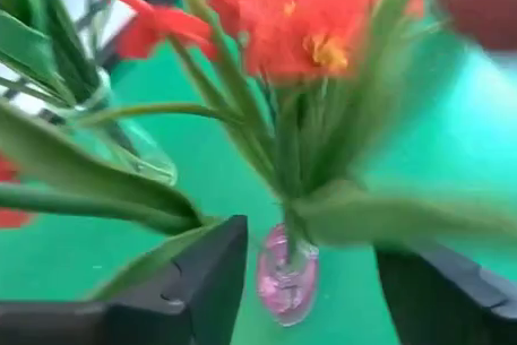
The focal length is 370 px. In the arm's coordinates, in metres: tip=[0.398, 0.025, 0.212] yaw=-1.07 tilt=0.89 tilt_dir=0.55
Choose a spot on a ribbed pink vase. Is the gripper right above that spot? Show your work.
Ribbed pink vase: at (285, 279)
Spot straight below the gripper: (308, 332)
Offset right in the image: about -0.017 m
Offset up in the image: about 0.036 m
Image right, in the arm's axes = (cos(yaw), sin(yaw)) = (cos(-1.07), sin(-1.07)) = (0.480, -0.877)
Image up, in the arm's axes = (-sin(yaw), cos(yaw)) = (0.877, 0.480)
Move = offset right * image right + offset up * image up = -0.017 * (0.480, -0.877) + 0.036 * (0.877, 0.480) = (0.023, 0.032) m
New position = tip + move = (0.398, 0.025) + (0.023, 0.032) = (0.421, 0.057) m
Length of the move = sqrt(0.023^2 + 0.032^2) = 0.039 m
Lined up (within 0.02 m)? 0.039 >= 0.02, so no
